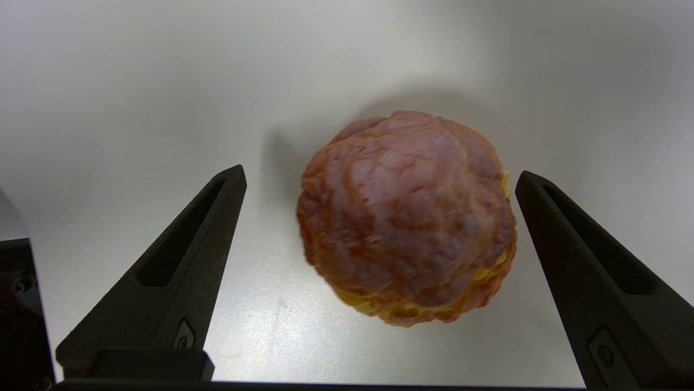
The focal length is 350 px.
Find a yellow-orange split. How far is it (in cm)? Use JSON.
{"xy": [407, 216], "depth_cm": 9.4}
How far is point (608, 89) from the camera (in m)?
0.15
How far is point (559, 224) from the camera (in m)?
0.09
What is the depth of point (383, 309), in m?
0.11
